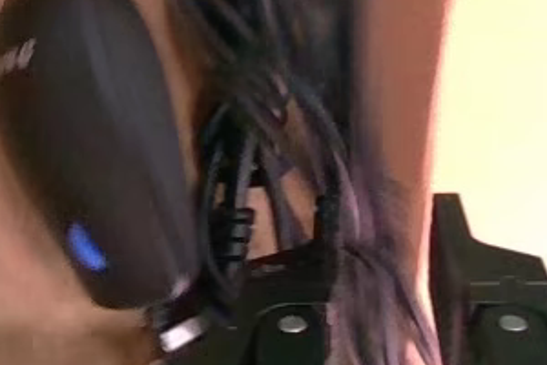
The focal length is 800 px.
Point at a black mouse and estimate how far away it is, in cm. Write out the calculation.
Position in the image: (79, 81)
Endpoints: (15, 164), (170, 107)
Apparent size = sqrt((170 - 15)^2 + (164 - 107)^2) = 165 px
Real size: about 4.7 cm
Depth = focal length * real size / apparent size = 800 * 4.7 / 165 = 22.8 cm
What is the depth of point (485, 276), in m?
0.12
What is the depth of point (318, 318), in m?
0.12
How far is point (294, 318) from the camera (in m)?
0.12
